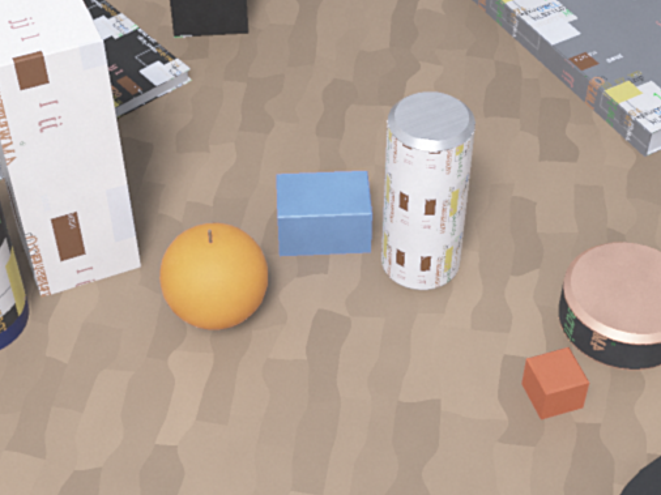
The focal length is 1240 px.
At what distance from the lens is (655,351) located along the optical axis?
770mm

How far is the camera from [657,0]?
1.013 meters

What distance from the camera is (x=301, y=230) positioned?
83.4 cm

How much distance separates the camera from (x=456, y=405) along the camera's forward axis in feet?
2.521

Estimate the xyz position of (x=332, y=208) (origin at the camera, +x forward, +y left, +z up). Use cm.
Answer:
(82.9, -0.1, 2.6)

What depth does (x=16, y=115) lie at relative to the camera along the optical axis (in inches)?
28.20

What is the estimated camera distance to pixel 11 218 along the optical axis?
0.878m

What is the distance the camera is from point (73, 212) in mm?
786

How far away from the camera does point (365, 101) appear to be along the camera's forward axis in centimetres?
96.4

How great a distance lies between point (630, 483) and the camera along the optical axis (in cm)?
71.2
